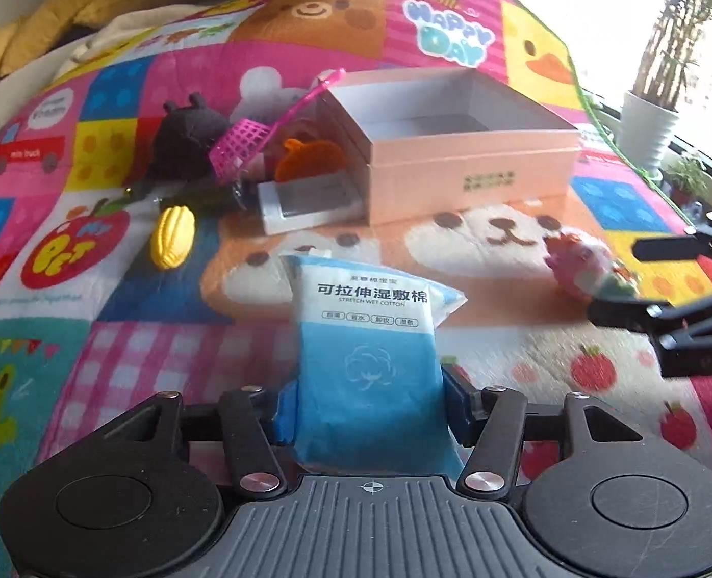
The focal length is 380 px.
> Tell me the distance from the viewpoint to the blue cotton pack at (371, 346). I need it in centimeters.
13.1 centimeters
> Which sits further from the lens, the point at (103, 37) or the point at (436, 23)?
the point at (103, 37)
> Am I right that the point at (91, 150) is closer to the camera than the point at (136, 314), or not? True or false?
false
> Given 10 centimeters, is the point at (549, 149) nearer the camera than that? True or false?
false
